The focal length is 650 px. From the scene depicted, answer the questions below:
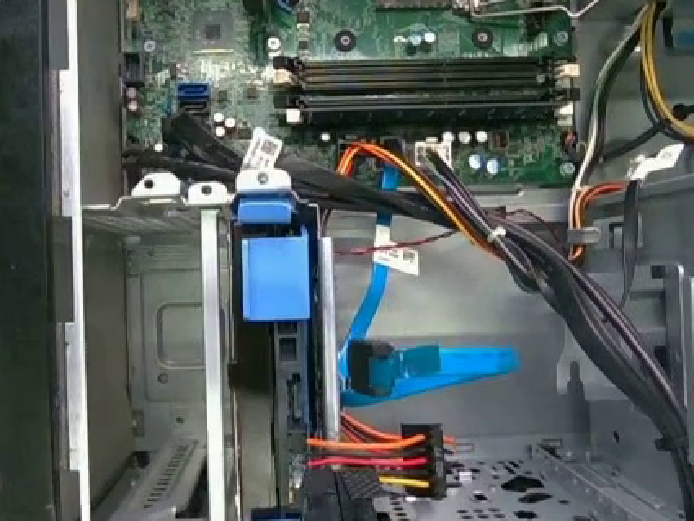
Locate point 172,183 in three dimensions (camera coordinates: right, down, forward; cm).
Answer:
(-5.5, -2.4, 20.2)

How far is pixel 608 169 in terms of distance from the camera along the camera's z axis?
0.376 metres

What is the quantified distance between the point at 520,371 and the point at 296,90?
0.201 m

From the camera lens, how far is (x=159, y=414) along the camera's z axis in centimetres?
35.3

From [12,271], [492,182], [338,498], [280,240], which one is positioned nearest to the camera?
[338,498]

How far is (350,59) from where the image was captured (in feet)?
1.159

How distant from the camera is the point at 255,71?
347 millimetres

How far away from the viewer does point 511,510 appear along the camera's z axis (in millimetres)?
293

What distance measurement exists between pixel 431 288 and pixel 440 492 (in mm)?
168

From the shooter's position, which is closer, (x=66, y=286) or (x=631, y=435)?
(x=66, y=286)

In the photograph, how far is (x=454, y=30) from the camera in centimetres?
35.9

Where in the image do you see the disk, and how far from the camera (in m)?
[276, 284], 0.207 m

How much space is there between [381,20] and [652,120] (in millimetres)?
150

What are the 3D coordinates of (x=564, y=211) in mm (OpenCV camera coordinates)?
(120, -27, 369)

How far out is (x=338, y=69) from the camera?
1.132ft

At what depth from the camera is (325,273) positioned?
0.725ft

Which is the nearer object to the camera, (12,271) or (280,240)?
(12,271)

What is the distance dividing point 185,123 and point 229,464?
15.7 centimetres
